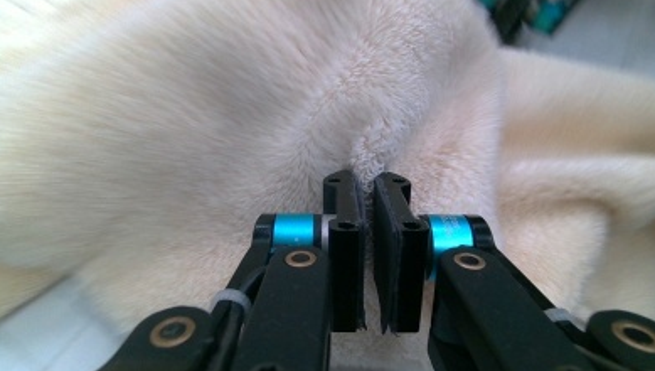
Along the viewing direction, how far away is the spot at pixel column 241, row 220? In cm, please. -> roughly 12.1 centimetres
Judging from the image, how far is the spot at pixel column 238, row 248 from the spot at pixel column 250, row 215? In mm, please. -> roughly 12 millimetres
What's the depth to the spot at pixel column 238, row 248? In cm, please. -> roughly 11.7 centimetres
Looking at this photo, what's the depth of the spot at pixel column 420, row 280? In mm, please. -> roughly 80 millimetres
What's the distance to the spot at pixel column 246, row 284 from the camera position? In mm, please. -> roughly 71 millimetres
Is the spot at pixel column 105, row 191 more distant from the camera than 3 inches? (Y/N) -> Y
